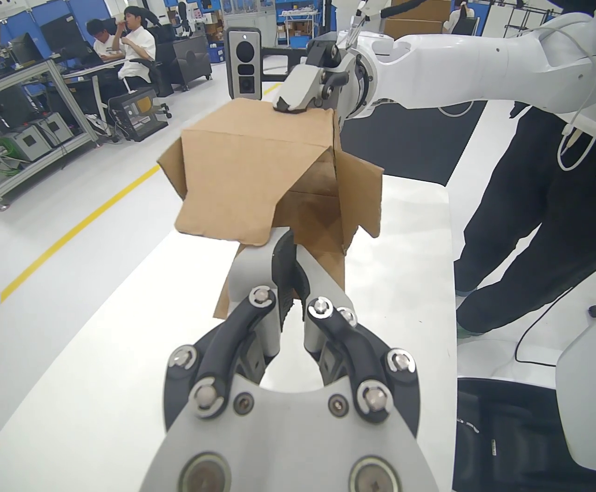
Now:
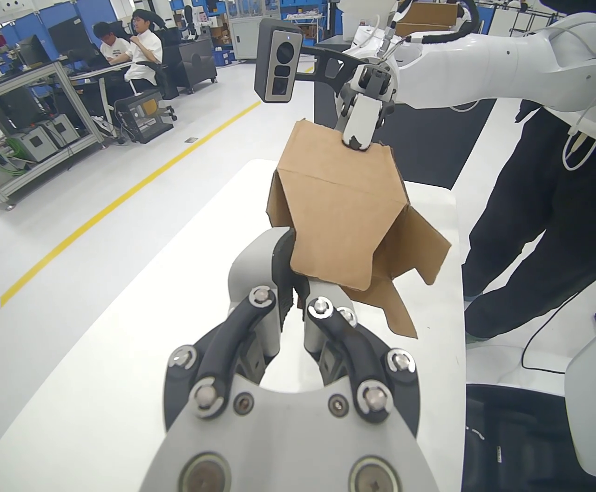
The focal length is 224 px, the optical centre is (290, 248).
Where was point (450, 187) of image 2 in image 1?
[444, 184]
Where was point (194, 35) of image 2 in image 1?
[189, 32]
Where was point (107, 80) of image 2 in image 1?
[101, 78]
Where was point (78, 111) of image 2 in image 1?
[72, 109]
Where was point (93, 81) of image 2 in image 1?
[87, 79]
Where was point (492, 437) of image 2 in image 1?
[487, 431]
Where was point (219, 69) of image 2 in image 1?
[213, 66]
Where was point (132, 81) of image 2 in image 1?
[126, 78]
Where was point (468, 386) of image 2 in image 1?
[461, 379]
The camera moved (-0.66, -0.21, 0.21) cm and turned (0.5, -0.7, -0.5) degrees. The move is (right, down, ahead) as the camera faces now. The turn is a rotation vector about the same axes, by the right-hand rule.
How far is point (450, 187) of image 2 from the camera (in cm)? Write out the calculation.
Match in image 1: (444, 184)
Lens distortion: small
Corrected for the turn = (444, 184) rotated by (-0.5, 0.7, 0.5) degrees = (448, 187)
Shift in x = 448 − 450 = -2 px, too small to triangulate
Estimated depth ≈ 107.3 cm
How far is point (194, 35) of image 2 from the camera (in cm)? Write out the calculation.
Match in image 1: (189, 32)
Lens distortion: too large to triangulate
Estimated depth ≈ 354.6 cm
